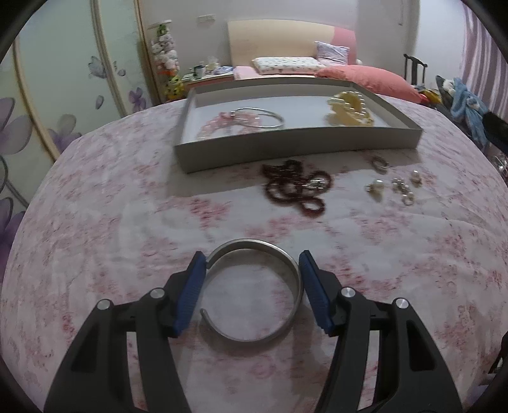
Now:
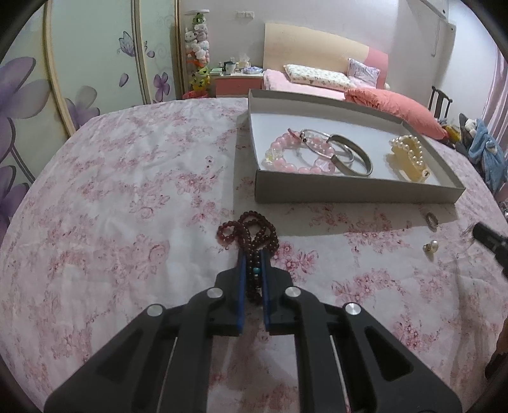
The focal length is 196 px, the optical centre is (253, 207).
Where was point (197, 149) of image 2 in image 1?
[148, 145]
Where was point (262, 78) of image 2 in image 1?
[232, 75]
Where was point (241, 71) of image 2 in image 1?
[212, 72]
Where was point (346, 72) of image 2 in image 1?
[315, 55]
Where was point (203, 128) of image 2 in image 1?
[156, 129]
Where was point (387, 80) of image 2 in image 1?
[358, 56]
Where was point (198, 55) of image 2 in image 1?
[168, 65]
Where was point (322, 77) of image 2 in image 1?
[290, 64]
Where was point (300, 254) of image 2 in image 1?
[216, 206]
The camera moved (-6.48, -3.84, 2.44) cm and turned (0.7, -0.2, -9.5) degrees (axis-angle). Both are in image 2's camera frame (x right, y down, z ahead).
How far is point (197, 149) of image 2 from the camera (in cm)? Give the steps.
In image 1: (148, 145)
Lens distortion: too large to triangulate
Estimated depth ≈ 21.3 cm
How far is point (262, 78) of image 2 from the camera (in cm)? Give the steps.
In image 1: (232, 75)
Lens distortion: too large to triangulate
Estimated depth ≈ 151.6 cm
